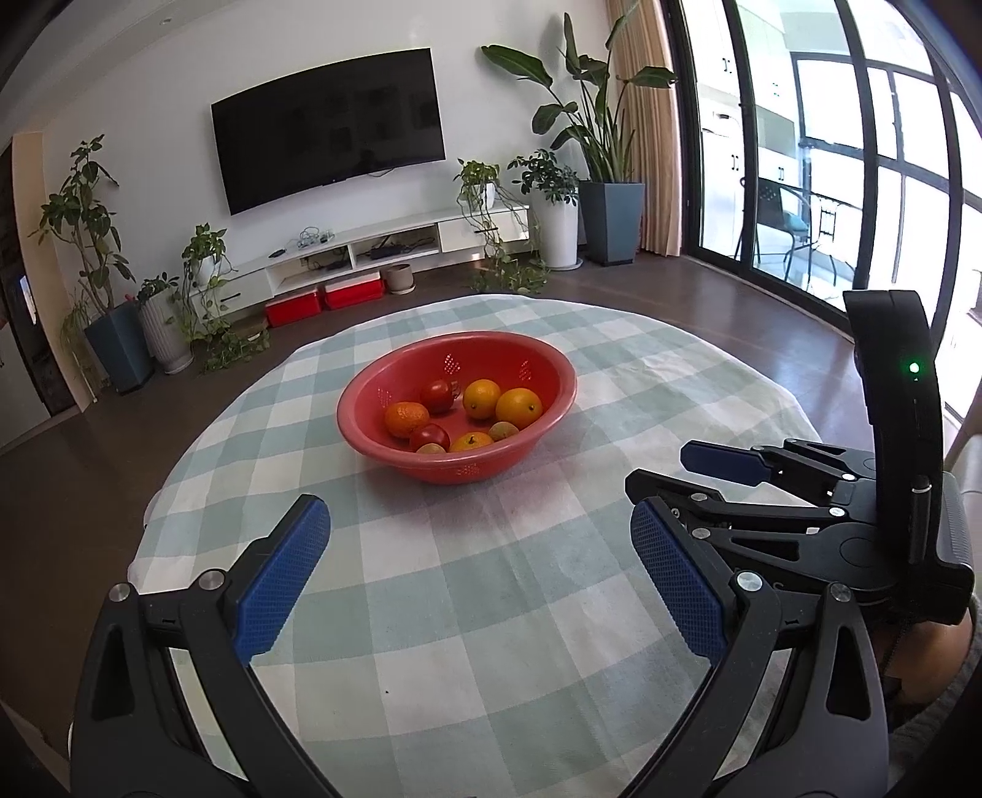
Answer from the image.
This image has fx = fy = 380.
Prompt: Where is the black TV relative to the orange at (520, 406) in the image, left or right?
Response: left

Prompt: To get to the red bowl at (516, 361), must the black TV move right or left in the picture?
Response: right

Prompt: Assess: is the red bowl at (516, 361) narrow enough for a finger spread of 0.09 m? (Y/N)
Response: N.

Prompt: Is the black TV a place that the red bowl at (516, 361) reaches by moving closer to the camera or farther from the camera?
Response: farther

